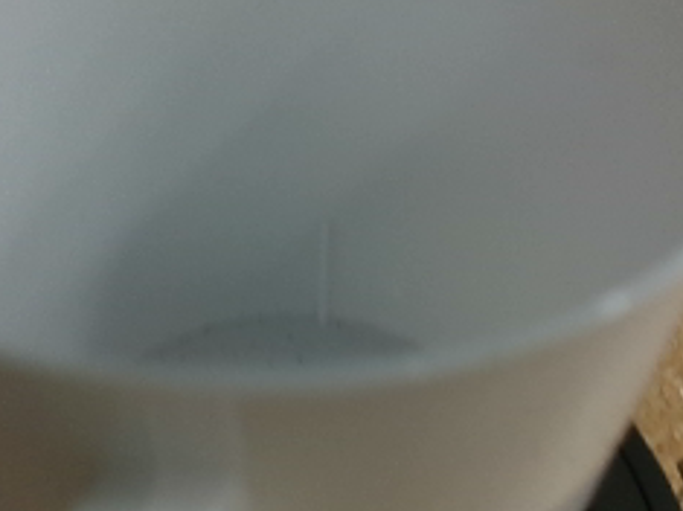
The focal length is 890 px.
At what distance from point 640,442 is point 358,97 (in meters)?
0.071

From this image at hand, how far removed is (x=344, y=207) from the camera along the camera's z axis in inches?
4.97

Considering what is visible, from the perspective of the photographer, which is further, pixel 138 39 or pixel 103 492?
pixel 138 39

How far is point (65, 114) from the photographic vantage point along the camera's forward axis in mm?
102

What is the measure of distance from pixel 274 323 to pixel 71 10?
59 mm

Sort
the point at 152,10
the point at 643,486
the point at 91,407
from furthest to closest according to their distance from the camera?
the point at 643,486 → the point at 152,10 → the point at 91,407

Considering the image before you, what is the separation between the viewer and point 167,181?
118mm

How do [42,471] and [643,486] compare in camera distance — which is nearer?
[42,471]

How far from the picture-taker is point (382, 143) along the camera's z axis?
0.118 metres

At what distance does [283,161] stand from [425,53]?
2.6 centimetres

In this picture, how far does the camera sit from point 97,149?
108mm

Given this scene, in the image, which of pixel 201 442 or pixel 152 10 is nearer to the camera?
pixel 201 442

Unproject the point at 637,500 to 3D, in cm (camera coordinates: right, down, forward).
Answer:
(4.4, 3.7, 13.2)

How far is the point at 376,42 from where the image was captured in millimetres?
110

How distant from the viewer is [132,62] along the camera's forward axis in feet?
0.347

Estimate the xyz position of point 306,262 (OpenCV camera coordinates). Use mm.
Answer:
(-5, 1, 133)

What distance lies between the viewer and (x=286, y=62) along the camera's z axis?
0.371ft

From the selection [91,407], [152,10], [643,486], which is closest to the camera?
[91,407]

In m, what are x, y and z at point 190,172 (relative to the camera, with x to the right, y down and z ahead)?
(-0.020, -0.011, 0.119)

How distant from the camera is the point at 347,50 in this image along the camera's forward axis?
11.2cm
